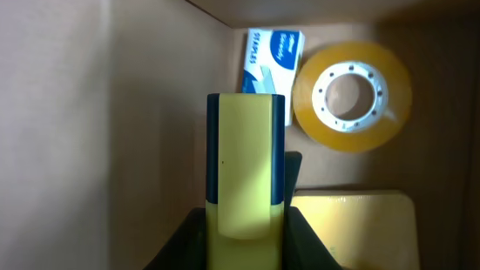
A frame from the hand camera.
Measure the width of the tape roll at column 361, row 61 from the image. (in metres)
0.058 metres.
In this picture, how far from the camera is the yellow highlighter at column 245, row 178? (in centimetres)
7.6 centimetres.
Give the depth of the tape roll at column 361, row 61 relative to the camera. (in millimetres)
146 millimetres.
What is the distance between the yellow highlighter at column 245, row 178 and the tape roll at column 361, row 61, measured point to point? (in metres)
0.103 metres.
